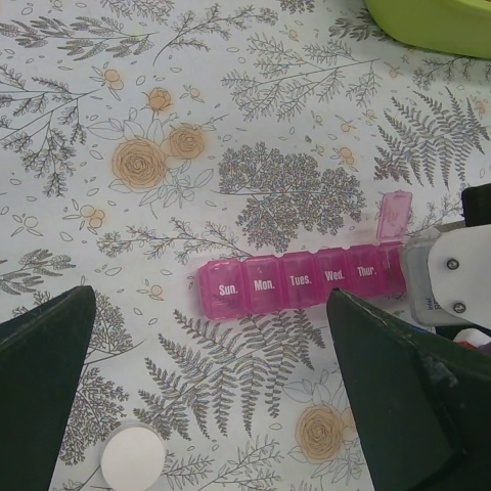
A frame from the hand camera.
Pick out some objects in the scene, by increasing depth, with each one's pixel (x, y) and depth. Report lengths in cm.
1. white round cap: [133, 458]; 24.4 cm
2. pink pill organizer: [229, 288]; 26.9 cm

